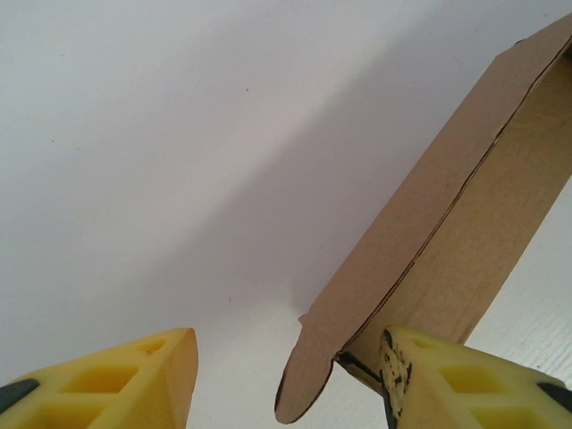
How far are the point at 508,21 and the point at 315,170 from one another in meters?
0.192

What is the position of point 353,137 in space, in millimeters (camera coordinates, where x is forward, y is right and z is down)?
(257, 52, -57)

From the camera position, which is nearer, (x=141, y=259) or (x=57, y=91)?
(x=141, y=259)

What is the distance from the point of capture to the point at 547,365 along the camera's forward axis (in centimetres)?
20.4

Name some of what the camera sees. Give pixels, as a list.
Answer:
- box [465, 206]

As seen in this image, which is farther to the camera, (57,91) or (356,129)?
(57,91)

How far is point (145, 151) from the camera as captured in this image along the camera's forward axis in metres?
0.273

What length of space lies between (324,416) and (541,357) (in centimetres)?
13.3

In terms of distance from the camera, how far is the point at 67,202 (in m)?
0.269

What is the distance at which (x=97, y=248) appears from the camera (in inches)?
10.09

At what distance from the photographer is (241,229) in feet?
0.814

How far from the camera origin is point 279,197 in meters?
0.251

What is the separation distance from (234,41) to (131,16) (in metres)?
0.103

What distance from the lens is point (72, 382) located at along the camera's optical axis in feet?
0.209

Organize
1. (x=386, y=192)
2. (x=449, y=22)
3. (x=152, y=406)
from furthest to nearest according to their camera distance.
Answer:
(x=449, y=22), (x=386, y=192), (x=152, y=406)

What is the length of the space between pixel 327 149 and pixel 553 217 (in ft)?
0.510

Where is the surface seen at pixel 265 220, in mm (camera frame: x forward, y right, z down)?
(248, -12, 4)

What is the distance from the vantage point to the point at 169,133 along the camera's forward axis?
10.83 inches
